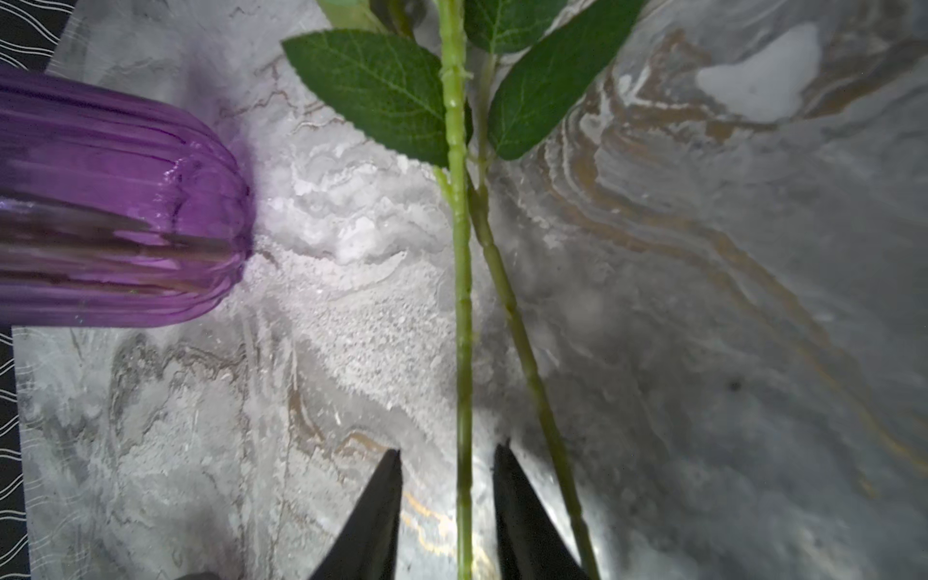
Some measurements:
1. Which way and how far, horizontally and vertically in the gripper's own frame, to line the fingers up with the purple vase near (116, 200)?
left by 13.7 centimetres, then up by 5.8 centimetres
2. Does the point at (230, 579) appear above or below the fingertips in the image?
below
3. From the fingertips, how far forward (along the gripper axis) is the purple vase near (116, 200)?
6.8 centimetres
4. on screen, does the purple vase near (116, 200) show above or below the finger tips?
above
